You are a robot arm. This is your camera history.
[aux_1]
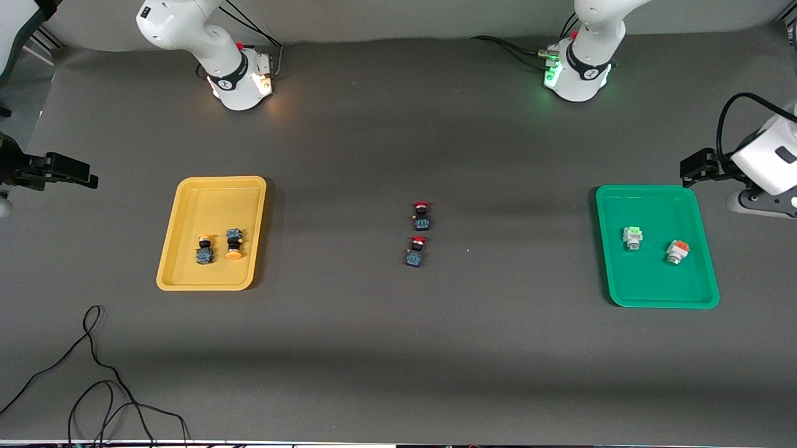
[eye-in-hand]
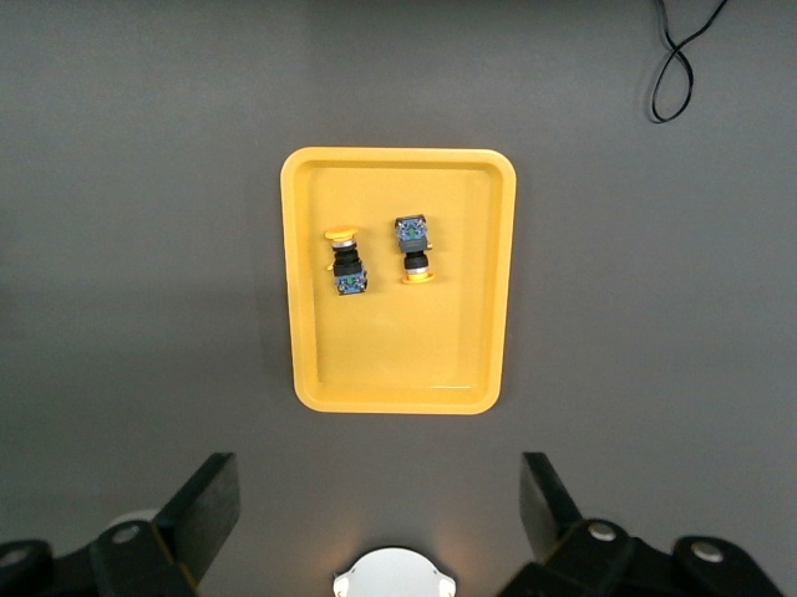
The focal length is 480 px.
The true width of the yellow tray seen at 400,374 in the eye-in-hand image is 26.7 centimetres.
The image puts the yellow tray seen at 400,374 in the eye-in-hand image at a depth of 64.5 centimetres.
